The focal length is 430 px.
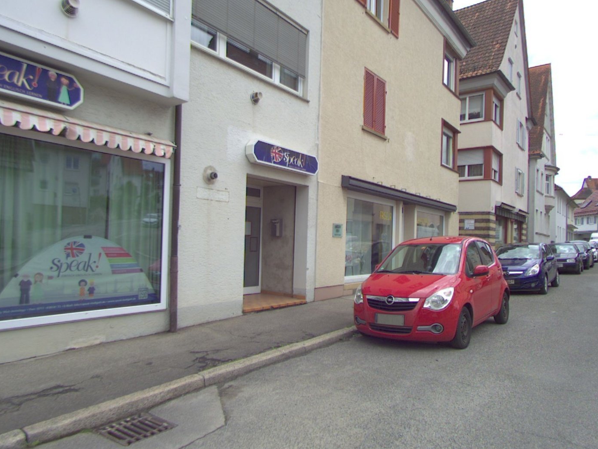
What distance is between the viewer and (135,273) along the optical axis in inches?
235

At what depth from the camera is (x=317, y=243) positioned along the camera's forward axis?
9.44m

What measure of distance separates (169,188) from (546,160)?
1441 inches

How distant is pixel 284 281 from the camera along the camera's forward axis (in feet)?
31.5

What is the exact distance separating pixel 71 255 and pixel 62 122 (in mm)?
1556

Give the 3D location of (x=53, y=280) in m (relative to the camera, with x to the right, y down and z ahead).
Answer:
(-2.96, 0.66, 5.09)

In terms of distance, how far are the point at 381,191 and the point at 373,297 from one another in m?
5.53

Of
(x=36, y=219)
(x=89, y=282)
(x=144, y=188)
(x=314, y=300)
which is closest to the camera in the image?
(x=36, y=219)

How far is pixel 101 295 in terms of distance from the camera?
5.56 metres

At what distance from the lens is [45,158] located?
5.18m

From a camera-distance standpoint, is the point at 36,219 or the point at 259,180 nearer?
the point at 36,219

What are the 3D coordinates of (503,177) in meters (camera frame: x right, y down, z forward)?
(11.00, -2.41, 23.39)

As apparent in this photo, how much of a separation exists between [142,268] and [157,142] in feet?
5.71

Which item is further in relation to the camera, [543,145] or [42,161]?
[543,145]

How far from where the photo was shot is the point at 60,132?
504cm

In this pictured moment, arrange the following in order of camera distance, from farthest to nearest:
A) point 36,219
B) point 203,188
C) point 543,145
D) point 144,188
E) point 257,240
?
point 543,145 → point 257,240 → point 203,188 → point 144,188 → point 36,219

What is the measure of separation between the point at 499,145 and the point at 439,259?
16337 mm

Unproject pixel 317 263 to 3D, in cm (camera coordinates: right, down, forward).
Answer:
(40, 82, 944)

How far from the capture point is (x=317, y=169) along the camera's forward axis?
910cm

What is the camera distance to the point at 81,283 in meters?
5.35

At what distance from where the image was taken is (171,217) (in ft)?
21.0

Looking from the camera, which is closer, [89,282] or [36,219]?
[36,219]

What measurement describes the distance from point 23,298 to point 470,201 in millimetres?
21265
